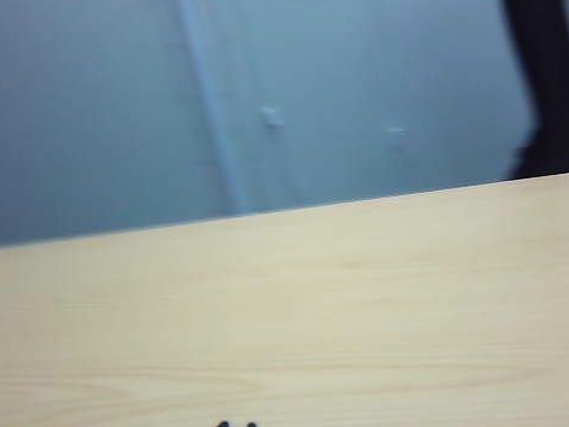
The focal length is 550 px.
Operator: Give me the depth of the point at (88, 174).
Robot: Around 210 cm.
Operator: Taking depth into account, what's the distance between the point at (432, 135) and the point at (115, 216)?
Robot: I get 123 cm.
Operator: Who's closer to the camera, the point at (432, 135) or the point at (174, 259)?
Robot: The point at (174, 259) is closest.
